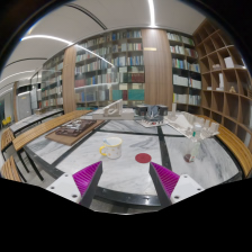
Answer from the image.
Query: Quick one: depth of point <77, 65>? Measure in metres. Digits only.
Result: 2.56
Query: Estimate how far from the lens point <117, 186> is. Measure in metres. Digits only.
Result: 0.34
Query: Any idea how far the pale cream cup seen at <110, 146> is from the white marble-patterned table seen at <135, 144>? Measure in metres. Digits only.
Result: 0.23
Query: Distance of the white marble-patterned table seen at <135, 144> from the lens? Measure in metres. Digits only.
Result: 0.66
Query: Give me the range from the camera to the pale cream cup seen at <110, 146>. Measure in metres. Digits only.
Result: 0.48
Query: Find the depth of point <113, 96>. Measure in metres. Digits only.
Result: 2.67
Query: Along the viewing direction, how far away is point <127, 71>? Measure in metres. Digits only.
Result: 2.47
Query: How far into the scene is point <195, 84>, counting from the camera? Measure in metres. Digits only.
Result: 2.07
